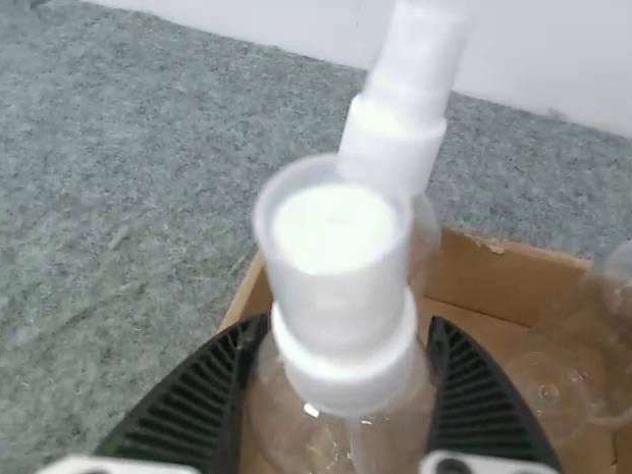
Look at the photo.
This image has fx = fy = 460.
Q1. Which one is more distant from the lens: point 216,86 or point 31,215?
A1. point 216,86

Q2. Of the two, point 19,389 and point 173,111, which one is farther back?
A2. point 173,111

Q3. Please report the distance between the lens and point 583,91. Roughly is fine.
A3. 390 mm

Q4. So how far away from us is point 624,75 in this picture? Roughly is fine.
A4. 370 mm

Q5. Checking: how far is point 173,111 from point 216,86? Roughly is fine.
A5. 48 mm

Q6. I'd like the distance from the camera to point 200,154. Roughly is fine.
A6. 364 mm

Q7. Calculate the distance from point 583,91 to point 200,154. Roughly is fine.
A7. 327 mm

